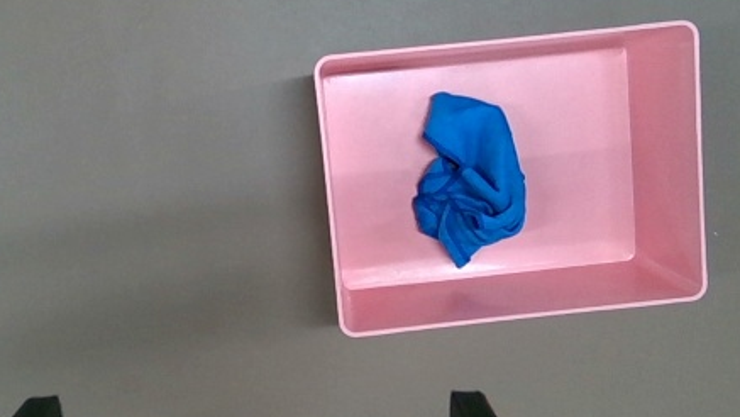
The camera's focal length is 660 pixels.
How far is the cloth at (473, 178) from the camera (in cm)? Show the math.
Real size ≈ 15.9 cm
Edges: (460, 267), (485, 103)
Size in the image = sqrt((485 - 460)^2 + (267 - 103)^2) = 166 px
Depth = focal length * real size / size in the image = 660 * 15.9 / 166 = 63.2 cm
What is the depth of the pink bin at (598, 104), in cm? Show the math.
Real size ≈ 32.8 cm
Edges: (328, 197), (699, 160)
Size in the image = sqrt((699 - 328)^2 + (197 - 160)^2) = 373 px
Depth = focal length * real size / size in the image = 660 * 32.8 / 373 = 58.0 cm
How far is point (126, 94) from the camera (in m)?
0.633
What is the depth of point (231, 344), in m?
0.663
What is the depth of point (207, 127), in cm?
63.7
